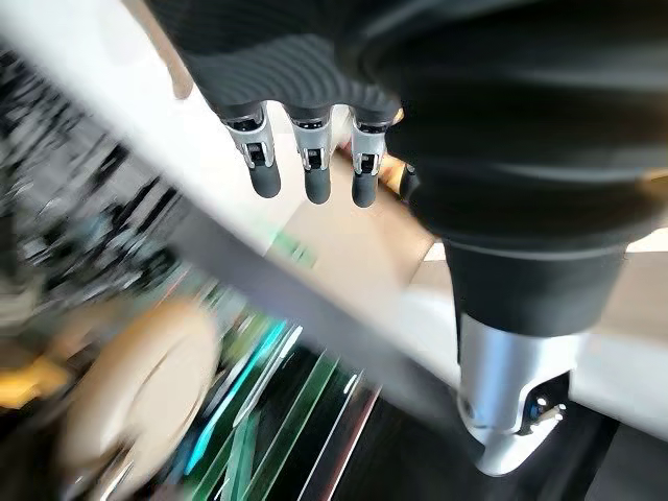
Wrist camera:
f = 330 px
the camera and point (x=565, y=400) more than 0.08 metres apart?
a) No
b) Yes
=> b)
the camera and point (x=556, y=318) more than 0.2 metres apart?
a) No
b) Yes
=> a)
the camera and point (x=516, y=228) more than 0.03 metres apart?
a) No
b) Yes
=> b)
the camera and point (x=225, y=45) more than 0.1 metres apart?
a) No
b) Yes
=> a)
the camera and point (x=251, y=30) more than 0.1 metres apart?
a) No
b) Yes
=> a)
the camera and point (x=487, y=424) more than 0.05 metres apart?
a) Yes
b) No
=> a)
